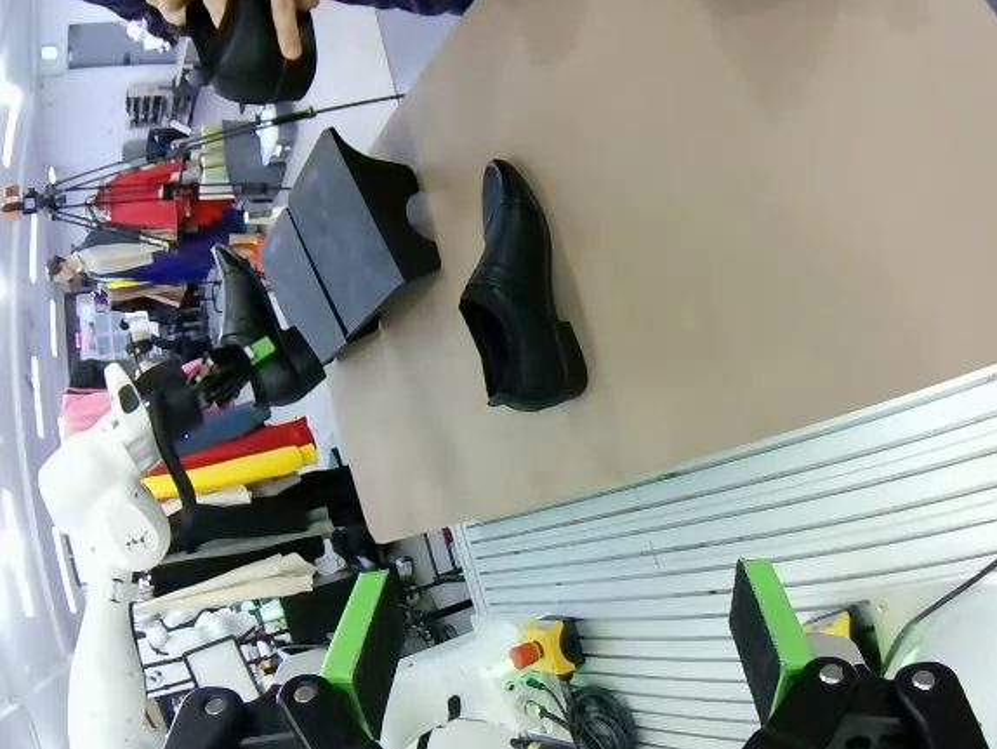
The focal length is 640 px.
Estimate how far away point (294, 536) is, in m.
1.987
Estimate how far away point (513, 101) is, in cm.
64.6
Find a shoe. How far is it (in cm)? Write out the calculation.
Position in the image: (534, 369)
Edge pixels: (461, 300), (552, 275)
Apparent span = sqrt((552 - 461)^2 + (300 - 275)^2) = 94 px
Actual span ≈ 9.5 cm
Distance = focal length * actual span / apparent span = 640 * 9.5 / 94 = 64.7 cm
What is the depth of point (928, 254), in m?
0.361
